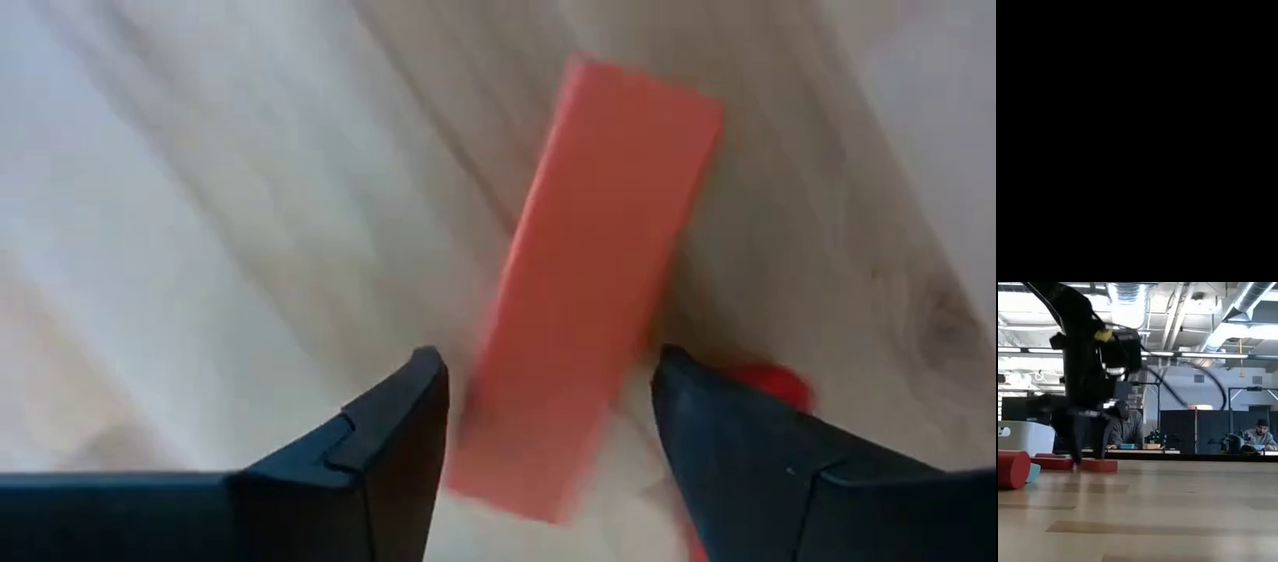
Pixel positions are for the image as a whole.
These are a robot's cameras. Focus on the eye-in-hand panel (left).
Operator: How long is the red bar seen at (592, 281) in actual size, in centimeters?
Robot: 9.3
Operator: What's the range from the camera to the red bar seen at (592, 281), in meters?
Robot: 0.099
